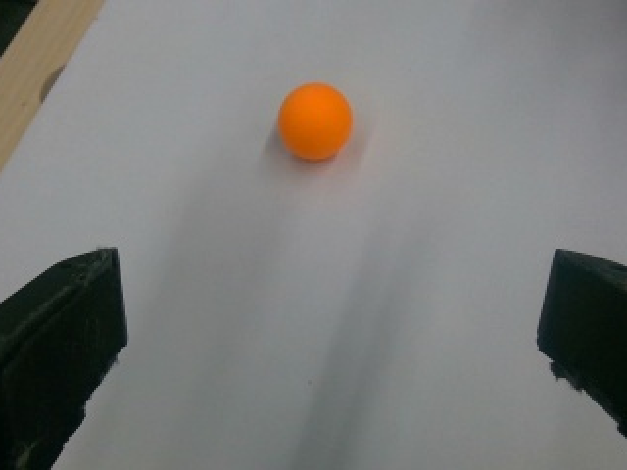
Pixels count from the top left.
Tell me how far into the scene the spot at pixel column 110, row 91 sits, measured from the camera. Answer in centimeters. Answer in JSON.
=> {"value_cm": 30.6}
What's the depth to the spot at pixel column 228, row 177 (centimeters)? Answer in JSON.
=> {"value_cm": 26.3}
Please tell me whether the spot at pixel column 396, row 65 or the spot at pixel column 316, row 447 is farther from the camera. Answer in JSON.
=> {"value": "spot at pixel column 396, row 65"}
